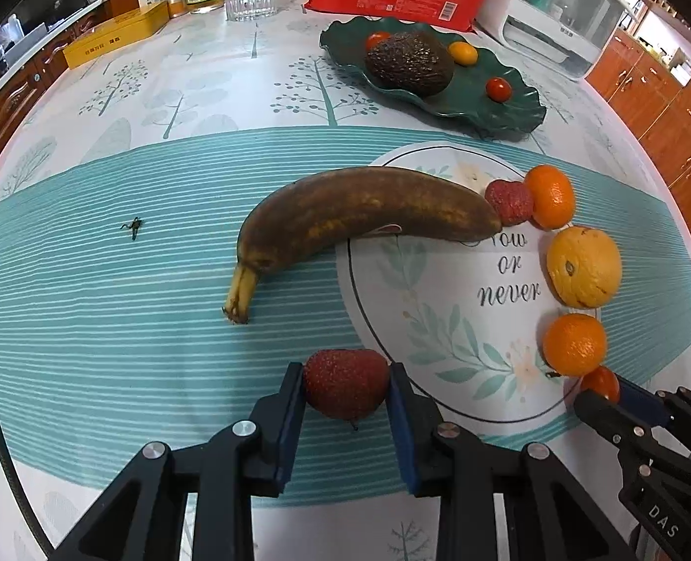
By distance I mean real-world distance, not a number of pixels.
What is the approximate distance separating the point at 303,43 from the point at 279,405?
356 mm

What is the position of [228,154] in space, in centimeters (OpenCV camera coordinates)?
(-7.7, -8.5, 18.0)

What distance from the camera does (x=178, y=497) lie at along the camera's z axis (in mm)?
57

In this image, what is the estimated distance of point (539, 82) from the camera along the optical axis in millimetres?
335

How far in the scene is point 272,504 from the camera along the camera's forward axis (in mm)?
106

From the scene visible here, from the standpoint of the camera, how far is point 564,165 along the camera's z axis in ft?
0.78

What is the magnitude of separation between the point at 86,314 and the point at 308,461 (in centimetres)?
14.6

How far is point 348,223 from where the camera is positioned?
139 mm

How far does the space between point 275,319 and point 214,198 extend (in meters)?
0.08

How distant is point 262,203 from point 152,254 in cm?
7.4

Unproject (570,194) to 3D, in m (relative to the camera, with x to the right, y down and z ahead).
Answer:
(0.153, -0.060, 0.160)

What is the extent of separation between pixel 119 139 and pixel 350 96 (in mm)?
198

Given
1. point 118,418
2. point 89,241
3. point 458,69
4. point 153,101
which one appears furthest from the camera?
point 458,69

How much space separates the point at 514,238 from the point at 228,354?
0.19 m

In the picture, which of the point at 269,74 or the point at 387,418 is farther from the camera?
the point at 269,74

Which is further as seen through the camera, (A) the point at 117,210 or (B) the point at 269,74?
(B) the point at 269,74

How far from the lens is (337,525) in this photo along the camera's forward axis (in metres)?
0.10

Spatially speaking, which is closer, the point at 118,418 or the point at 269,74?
the point at 118,418

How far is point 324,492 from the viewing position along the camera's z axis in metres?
0.11

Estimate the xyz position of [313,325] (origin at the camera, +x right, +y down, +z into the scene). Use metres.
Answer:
(-0.015, 0.021, 0.142)

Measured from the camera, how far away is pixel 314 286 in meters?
0.15

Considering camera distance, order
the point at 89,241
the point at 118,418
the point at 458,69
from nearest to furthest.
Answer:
the point at 118,418 < the point at 89,241 < the point at 458,69

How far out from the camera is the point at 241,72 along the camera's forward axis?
22.7 cm
